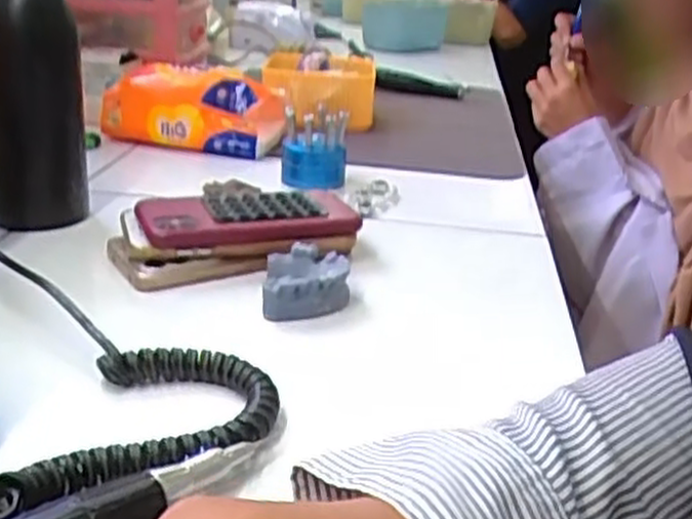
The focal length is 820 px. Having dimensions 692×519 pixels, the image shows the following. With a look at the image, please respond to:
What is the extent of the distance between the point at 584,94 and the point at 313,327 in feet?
2.173

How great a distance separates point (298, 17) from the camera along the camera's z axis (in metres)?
1.343

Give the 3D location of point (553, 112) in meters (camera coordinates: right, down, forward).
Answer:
(0.252, -0.179, 0.982)

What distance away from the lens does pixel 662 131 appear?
38.33 inches

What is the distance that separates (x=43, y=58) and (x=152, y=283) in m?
0.183

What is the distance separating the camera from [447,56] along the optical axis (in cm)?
145.8

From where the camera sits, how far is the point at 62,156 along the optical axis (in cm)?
58.9

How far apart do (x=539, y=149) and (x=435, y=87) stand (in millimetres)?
211

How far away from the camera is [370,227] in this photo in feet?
2.211

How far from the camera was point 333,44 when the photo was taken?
146.2 cm

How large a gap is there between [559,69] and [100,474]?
0.775 meters

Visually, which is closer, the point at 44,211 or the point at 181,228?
the point at 181,228

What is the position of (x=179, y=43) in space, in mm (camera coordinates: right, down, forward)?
(-199, -259, 969)

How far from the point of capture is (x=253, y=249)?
21.48 inches

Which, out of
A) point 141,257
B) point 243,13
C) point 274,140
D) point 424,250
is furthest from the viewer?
point 243,13

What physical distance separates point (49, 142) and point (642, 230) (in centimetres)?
64.0

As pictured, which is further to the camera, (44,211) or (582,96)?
(582,96)

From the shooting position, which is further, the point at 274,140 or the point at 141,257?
the point at 274,140

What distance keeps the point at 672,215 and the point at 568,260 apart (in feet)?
0.523

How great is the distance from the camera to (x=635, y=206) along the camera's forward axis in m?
0.935

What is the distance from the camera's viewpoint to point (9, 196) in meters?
0.573

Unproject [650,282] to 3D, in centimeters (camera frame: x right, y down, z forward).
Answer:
(33.3, 2.5, 89.2)

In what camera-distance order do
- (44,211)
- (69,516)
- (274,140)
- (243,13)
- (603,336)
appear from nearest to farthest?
(69,516)
(44,211)
(274,140)
(603,336)
(243,13)
